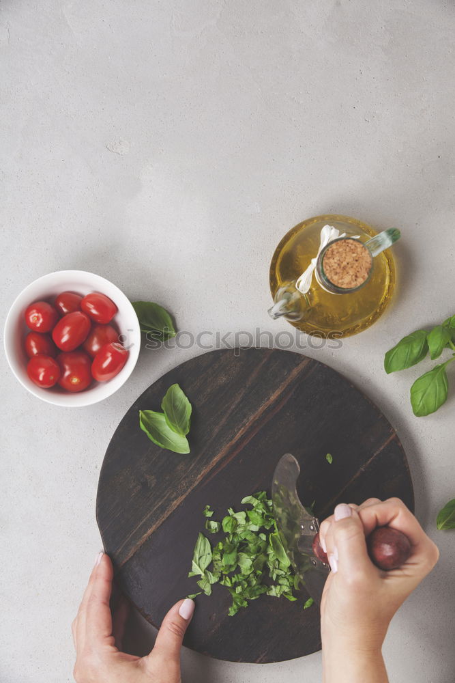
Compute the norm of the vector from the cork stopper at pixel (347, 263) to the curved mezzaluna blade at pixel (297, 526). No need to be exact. roughly 23 centimeters
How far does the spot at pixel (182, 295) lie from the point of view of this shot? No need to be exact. Estimated at 72 centimeters.
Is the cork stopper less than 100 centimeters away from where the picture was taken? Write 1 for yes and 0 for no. 1
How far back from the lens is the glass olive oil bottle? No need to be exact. Around 67 centimeters.
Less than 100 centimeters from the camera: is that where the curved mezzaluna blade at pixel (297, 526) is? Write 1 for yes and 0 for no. 1
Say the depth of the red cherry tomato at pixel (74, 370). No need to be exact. Estimated at 65 centimeters.
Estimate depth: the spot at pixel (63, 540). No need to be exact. Maybe 72 centimeters.
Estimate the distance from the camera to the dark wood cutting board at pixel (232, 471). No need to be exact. About 69 centimeters from the camera.
